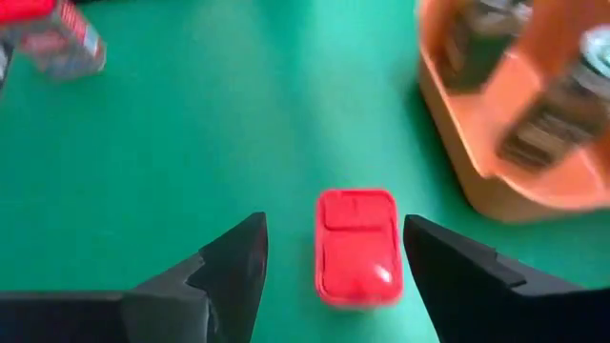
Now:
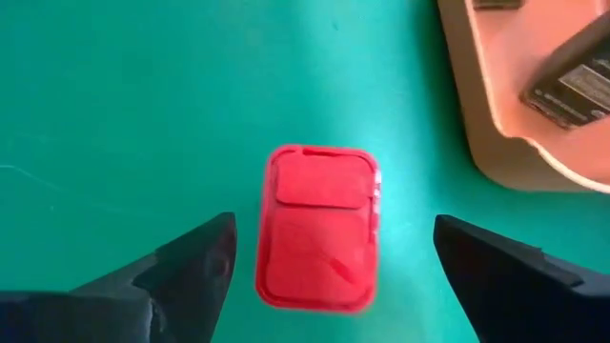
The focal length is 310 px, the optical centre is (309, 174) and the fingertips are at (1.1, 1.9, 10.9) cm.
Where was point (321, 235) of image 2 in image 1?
[359, 247]
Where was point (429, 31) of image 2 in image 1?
[420, 117]
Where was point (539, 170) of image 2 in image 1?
[513, 197]
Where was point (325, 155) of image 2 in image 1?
[357, 195]
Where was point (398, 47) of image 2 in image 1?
[398, 128]
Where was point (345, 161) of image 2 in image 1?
[371, 197]
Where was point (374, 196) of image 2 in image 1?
[396, 217]
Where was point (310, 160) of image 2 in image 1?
[346, 198]
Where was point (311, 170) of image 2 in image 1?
[347, 204]
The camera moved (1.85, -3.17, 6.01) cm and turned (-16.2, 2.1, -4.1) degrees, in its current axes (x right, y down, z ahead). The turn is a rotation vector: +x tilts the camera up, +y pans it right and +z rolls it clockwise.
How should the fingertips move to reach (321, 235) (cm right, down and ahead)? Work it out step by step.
Same point in image 1: (359, 247)
Lens distortion: small
Corrected for the turn = (359, 247) rotated by (16.2, -2.1, 4.1) degrees = (344, 161)
Disparity in y = 161 - 235 = -74 px
Pixels from centre = 161 - 174 = -13 px
Depth = (focal length × move down - pixels from centre × move ahead) / disparity = (310 × (-3.17) - (-13) × 6.01) / (-74) = (-982.7 - (-78.13)) / (-74) = -904.57 / (-74) = 12.2 cm
Right of the camera = (x - centre x) × depth / focal length = (321 - 309) × 12.2 / 310 = 0.5 cm
Down from the camera = (y - centre y) × depth / focal length = (235 - 174) × 12.2 / 310 = 2.4 cm
From the fingertips = (right, down, depth) - fingertips = (0.5, 2.4, 12.2) - (1.1, 1.9, 10.9) = (-0.6, 0.5, 1.3) cm
Would closing now pinch that exact spot? maybe
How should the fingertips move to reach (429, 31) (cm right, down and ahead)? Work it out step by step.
Same point in image 1: (420, 117)
Lens distortion: small
Corrected for the turn = (420, 117) rotated by (16.2, -2.1, 4.1) degrees = (425, 29)
Disparity in x = 425 - 429 = -4 px, too small to triangulate
Estimated depth ≈ 22.5 cm
Right of the camera ≈ 8.8 cm
Down from the camera ≈ -10.5 cm
From the fingertips = (right, down, depth) - fingertips = (8.8, -10.5, 22.5) - (1.1, 1.9, 10.9) = (7.7, -12.4, 11.6) cm
Would closing now pinch that exact spot? no
